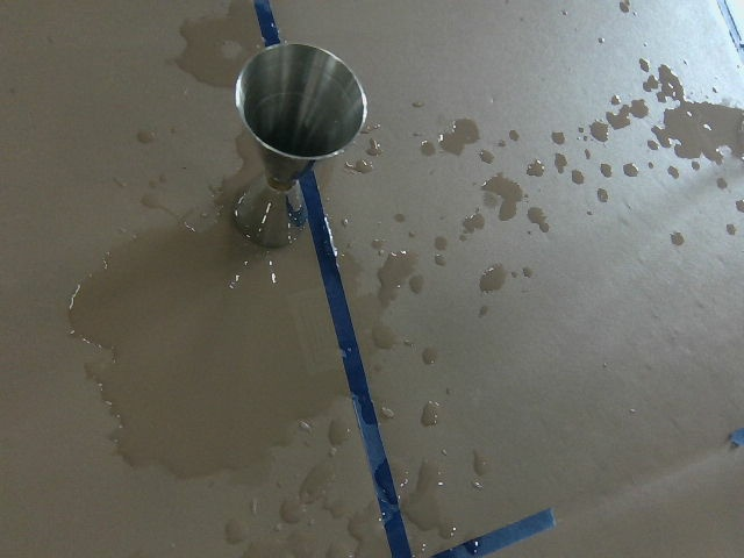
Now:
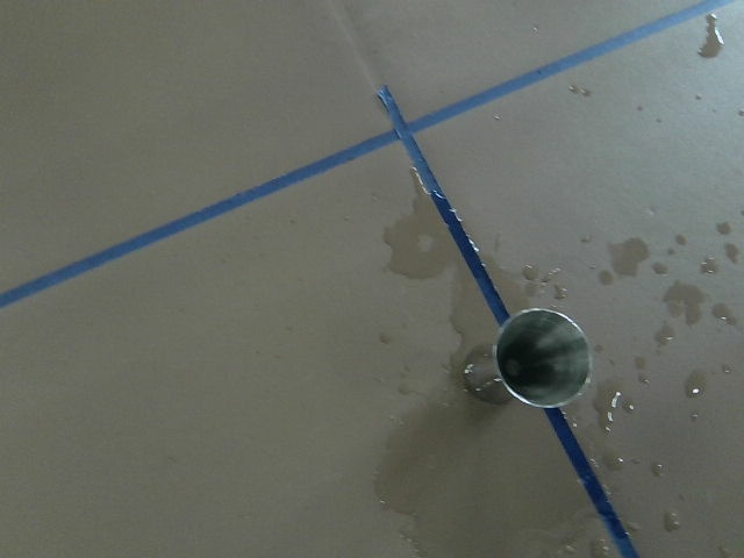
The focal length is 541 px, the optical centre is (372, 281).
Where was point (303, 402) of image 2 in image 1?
[8, 181]
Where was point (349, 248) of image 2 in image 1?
[132, 25]
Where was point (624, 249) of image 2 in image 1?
[453, 126]
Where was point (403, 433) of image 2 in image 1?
[134, 249]
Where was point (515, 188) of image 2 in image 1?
[353, 29]
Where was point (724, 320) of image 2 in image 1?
[537, 225]
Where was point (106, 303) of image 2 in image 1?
out of view
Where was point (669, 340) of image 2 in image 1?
[476, 228]
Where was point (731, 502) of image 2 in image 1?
[501, 412]
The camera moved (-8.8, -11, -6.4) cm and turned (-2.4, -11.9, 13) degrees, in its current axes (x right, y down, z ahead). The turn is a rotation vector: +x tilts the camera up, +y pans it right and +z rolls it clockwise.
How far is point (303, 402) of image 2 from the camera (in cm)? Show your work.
Match in image 1: (8, 181)
Lens distortion: small
With the camera's turn undone = (8, 181) rotated by (2.4, 11.9, -13) degrees = (137, 234)
Shift in y = 234 - 402 = -168 px
Pixels from centre = 234 - 281 = -47 px
Depth = (focal length · move down - pixels from centre · move ahead) / shift = (541 · (-11) - (-47) · (-6.4)) / (-168) = (-5951 - 300.8) / (-168) = -6251.8 / (-168) = 37.2 cm
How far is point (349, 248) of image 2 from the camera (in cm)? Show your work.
Match in image 1: (132, 25)
Lens distortion: small
With the camera's turn undone = (132, 25) rotated by (2.4, 11.9, -13) degrees = (203, 63)
Shift in y = 63 - 248 = -185 px
Pixels from centre = 63 - 281 = -218 px
Depth = (focal length · move down - pixels from centre · move ahead) / shift = (541 · (-11) - (-218) · (-6.4)) / (-185) = (-5951 - 1395.2) / (-185) = -7346.2 / (-185) = 39.7 cm
